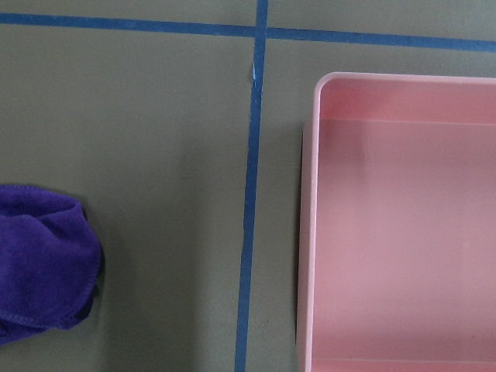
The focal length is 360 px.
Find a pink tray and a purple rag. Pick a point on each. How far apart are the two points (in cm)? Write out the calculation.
Pink tray: at (397, 291), depth ≈ 32.5 cm
Purple rag: at (50, 251), depth ≈ 30.3 cm
Gap in the image plane ≈ 30.5 cm
Depth gap = 32.5 - 30.3 = 2.2 cm
Distance = √(gap in the image plane² + depth gap²) = √(30.5² + 2.2²) = 30.6 cm
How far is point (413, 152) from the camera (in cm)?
32.7
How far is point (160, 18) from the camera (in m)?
0.331
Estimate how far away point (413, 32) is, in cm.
33.1
